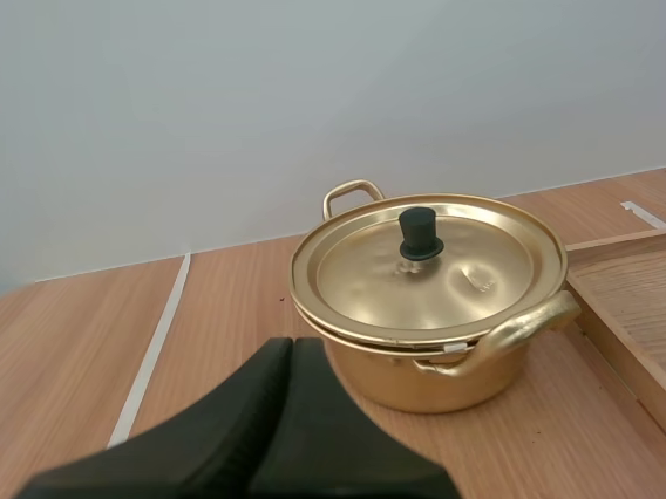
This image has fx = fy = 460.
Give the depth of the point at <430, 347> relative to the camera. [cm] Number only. 22.0
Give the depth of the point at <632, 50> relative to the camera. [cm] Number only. 42.8
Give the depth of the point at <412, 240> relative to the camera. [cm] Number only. 27.4
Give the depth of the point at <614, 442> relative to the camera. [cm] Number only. 23.7
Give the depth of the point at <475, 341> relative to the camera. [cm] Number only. 21.3
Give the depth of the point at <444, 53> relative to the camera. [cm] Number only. 41.7
